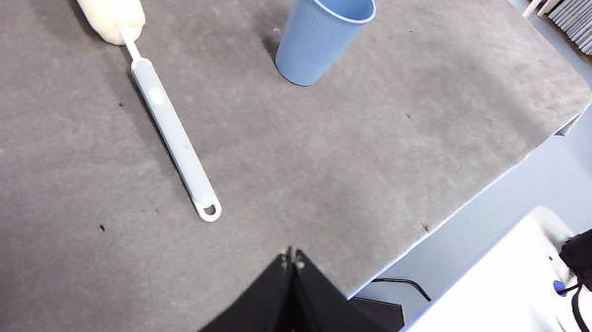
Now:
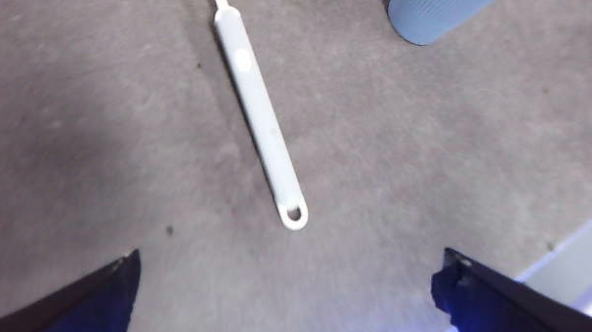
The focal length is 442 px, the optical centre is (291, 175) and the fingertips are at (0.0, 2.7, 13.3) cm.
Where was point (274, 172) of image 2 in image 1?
[189, 179]
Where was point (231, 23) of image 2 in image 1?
[144, 70]
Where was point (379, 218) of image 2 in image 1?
[282, 211]
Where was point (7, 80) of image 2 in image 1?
out of view
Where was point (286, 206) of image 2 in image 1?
[202, 204]
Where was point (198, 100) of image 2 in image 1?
[121, 129]
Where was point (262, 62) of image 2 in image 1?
[174, 100]
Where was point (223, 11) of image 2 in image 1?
[137, 61]
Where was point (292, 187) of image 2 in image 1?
[206, 190]
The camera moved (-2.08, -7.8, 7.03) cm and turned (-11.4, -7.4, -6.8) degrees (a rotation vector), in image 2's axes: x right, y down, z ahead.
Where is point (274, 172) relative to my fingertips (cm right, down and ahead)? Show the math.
In image 1: (189, 179)
Lens distortion: small
Without the rotation = (189, 179) rotated by (11.4, 7.4, 6.8) degrees = (252, 82)
Disparity in y = 82 - 172 = -90 px
Pixels from centre = 82 - 175 = -93 px
Depth = (focal length * move down - pixels from centre * move ahead) / disparity = (442 * (-7.8) - (-93) * 7.03) / (-90) = (-3447.6 - (-653.79)) / (-90) = -2793.81 / (-90) = 31.0 cm
Right of the camera = (x - centre x) * depth / focal length = (274 - 291) * 31.0 / 442 = -1.2 cm
Down from the camera = (y - centre y) * depth / focal length = (172 - 175) * 31.0 / 442 = -0.2 cm
From the fingertips = (right, down, depth) - fingertips = (-1.2, -0.2, 31.0) - (0.0, 2.7, 13.3) = (-1.2, -2.9, 17.7) cm
Between the fingers? no
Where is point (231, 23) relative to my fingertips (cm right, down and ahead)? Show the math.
In image 1: (144, 70)
Lens distortion: small
Without the rotation = (144, 70) rotated by (11.4, 7.4, 6.8) degrees = (216, -38)
Disparity in y = -38 - 23 = -61 px
Pixels from centre = -38 - 175 = -213 px
Depth = (focal length * move down - pixels from centre * move ahead) / disparity = (442 * (-7.8) - (-213) * 7.03) / (-61) = (-3447.6 - (-1497.39)) / (-61) = -1950.21 / (-61) = 32.0 cm
Right of the camera = (x - centre x) * depth / focal length = (231 - 291) * 32.0 / 442 = -4.3 cm
Down from the camera = (y - centre y) * depth / focal length = (23 - 175) * 32.0 / 442 = -11.0 cm
From the fingertips = (right, down, depth) - fingertips = (-4.3, -11.0, 32.0) - (0.0, 2.7, 13.3) = (-4.3, -13.7, 18.7) cm
Between the fingers? no
